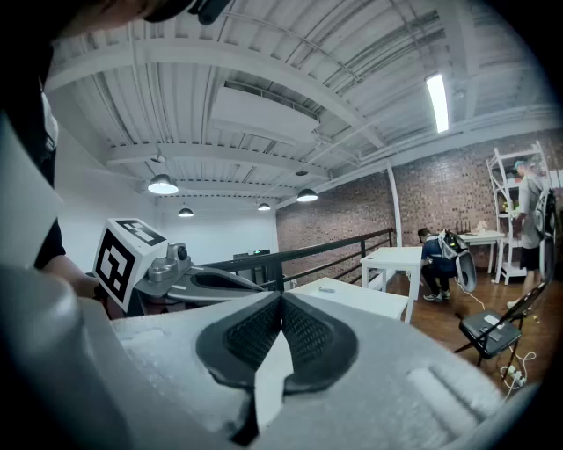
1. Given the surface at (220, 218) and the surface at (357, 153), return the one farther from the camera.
The surface at (220, 218), I'd say.
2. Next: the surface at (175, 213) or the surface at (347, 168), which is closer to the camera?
That would be the surface at (347, 168).
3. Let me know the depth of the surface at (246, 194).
It's 5.79 m away.
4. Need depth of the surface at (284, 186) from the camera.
5.27 m, roughly.
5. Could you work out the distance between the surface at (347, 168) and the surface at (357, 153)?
Close to 0.76 m.
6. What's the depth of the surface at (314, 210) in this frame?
Close to 4.68 m.
